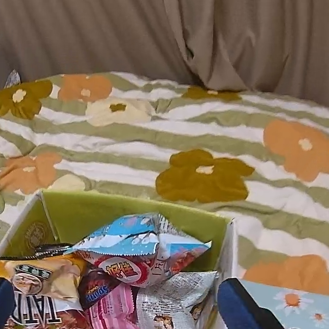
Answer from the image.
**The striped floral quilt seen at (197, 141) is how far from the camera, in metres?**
0.844 metres

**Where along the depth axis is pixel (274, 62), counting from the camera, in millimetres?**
1058 millimetres

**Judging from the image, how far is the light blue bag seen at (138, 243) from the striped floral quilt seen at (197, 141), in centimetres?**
64.9 centimetres

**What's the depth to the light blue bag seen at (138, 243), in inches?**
8.9 inches

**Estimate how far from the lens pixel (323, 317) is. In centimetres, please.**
27.3 centimetres

